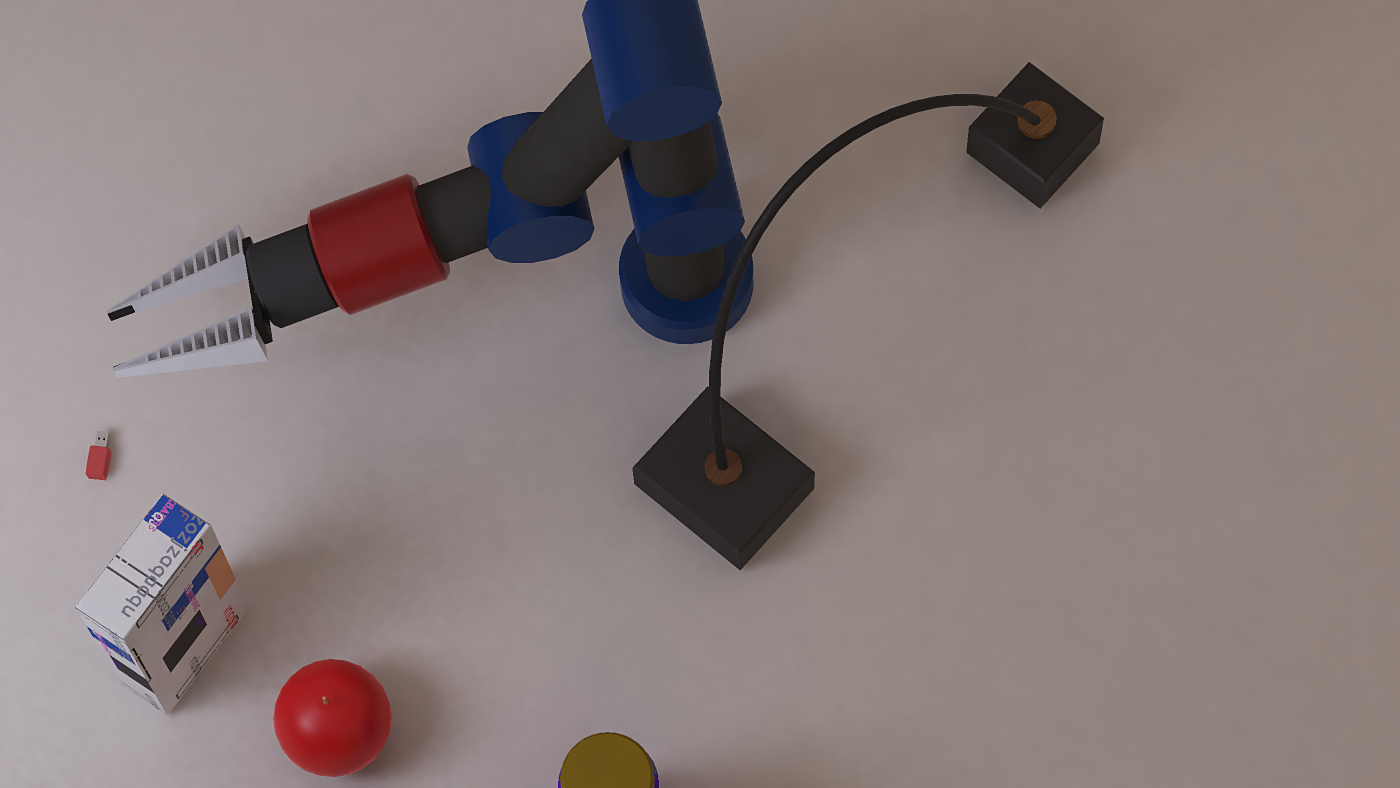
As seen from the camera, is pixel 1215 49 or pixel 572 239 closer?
pixel 572 239

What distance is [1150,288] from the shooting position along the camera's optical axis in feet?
8.354

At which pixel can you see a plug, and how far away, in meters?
(99, 457), 2.508 meters

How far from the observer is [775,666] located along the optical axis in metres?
2.456

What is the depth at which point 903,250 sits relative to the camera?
2.561 metres

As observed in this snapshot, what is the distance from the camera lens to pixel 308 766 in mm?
2395

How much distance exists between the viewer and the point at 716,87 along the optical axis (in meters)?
2.204

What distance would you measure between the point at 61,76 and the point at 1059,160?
70.9cm

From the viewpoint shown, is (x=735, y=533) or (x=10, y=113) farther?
(x=10, y=113)

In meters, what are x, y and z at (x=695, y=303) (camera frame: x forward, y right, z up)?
(2.513, -0.003, 0.062)

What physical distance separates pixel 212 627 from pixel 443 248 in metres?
0.294

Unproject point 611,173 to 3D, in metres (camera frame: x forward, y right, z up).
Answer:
(2.588, -0.062, 0.154)

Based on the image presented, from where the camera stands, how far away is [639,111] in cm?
219.7

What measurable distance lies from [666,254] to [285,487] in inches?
12.62

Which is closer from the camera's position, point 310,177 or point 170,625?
point 170,625

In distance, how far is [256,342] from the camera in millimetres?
2386

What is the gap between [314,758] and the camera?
2386mm

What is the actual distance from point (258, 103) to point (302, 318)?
0.247 m
